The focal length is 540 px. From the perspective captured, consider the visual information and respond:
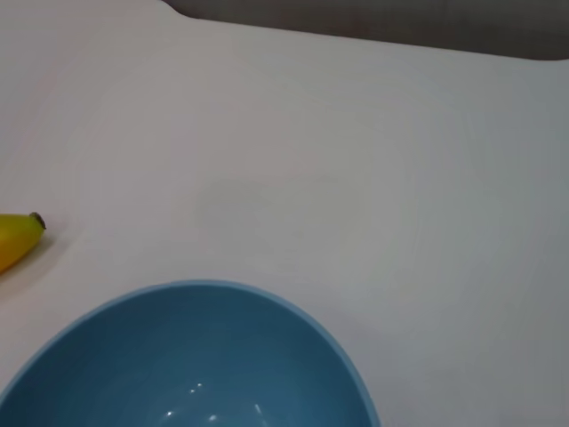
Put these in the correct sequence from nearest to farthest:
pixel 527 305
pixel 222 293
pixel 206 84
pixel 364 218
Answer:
pixel 222 293 → pixel 527 305 → pixel 364 218 → pixel 206 84

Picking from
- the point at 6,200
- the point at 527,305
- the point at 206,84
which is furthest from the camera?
the point at 206,84

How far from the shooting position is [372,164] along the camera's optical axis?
0.362 metres

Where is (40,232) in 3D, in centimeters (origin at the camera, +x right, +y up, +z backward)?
(-15.6, -1.1, -33.9)

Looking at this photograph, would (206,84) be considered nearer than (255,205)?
No

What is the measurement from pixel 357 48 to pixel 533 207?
205 millimetres

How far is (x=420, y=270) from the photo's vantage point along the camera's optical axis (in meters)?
0.303

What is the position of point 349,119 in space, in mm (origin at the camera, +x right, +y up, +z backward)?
(43, 70, -394)

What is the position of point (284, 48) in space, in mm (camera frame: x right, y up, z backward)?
(-5, 142, -463)

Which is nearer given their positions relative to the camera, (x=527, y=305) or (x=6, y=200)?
(x=527, y=305)

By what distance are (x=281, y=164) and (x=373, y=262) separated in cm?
10.4

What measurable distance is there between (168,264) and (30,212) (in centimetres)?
11.6

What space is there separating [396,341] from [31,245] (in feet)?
0.743

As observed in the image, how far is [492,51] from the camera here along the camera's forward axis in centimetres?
45.4

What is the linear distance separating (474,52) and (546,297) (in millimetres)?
254

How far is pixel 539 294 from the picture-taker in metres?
0.286

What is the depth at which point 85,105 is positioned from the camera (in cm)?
44.2

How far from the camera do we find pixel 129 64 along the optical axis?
0.475m

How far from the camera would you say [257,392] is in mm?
256

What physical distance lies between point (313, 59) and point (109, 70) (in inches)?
7.00

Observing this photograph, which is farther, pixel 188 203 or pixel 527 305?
pixel 188 203

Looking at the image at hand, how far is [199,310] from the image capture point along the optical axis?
9.62 inches

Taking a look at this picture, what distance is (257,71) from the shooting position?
44.7 centimetres
